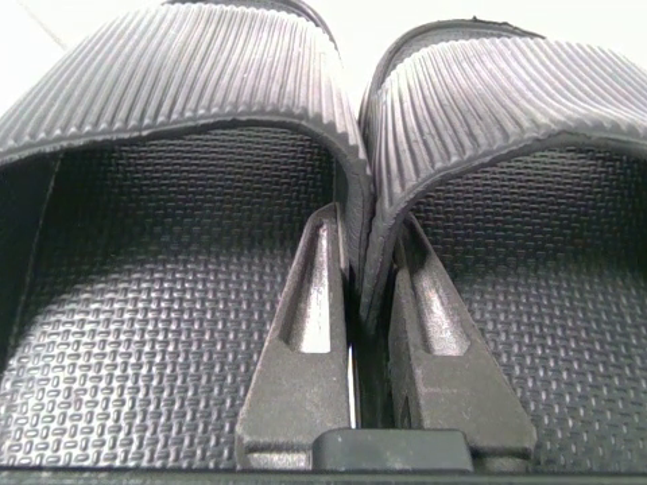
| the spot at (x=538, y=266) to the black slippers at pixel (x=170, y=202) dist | 13.0 centimetres |
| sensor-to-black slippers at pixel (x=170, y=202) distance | 15.5 centimetres |
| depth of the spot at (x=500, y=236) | 15.3 centimetres |
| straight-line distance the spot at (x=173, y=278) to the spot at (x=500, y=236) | 11.2 centimetres |
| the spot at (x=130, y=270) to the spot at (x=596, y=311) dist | 15.4 centimetres |
